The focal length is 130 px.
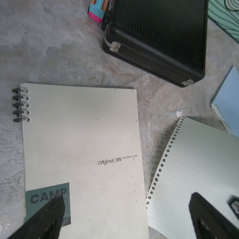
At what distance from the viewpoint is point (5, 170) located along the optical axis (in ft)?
0.617

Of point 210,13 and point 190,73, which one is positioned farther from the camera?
point 210,13

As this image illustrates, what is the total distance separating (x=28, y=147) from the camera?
198 millimetres

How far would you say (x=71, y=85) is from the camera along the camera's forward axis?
23.2 cm

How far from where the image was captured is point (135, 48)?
0.737ft

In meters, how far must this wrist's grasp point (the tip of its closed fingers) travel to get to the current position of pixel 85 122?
0.157

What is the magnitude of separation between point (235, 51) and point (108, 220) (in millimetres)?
584

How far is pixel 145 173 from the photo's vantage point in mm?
259

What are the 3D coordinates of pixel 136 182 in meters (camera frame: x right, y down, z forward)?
(0.033, 0.111, 0.250)

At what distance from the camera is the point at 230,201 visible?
201mm

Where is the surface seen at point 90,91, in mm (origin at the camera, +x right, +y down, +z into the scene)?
(-51, -46, 240)

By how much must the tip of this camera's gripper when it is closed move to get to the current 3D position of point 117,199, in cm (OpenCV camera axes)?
(-0.8, 8.0, 13.9)

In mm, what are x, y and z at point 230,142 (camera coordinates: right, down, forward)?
(215, 42, 246)

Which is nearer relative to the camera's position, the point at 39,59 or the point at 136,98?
the point at 39,59

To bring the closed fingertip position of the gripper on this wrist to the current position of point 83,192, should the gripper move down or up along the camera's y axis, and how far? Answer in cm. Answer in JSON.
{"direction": "down", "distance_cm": 5.8}

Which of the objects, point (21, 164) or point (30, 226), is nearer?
point (30, 226)

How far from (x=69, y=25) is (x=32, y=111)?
155mm

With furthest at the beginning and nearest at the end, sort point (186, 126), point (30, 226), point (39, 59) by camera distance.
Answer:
1. point (186, 126)
2. point (39, 59)
3. point (30, 226)

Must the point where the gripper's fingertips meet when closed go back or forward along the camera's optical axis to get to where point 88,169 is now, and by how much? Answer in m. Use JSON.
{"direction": "forward", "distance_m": 0.128}

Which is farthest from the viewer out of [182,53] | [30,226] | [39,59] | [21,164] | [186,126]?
[186,126]

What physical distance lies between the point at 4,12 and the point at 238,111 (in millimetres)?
579

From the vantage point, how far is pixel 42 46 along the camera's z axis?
22.4 centimetres

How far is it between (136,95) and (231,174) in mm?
211

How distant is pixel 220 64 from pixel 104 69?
365 millimetres

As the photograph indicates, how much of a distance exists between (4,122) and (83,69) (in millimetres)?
136

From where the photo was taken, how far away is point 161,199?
0.248 m

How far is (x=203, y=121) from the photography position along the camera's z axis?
0.337 metres
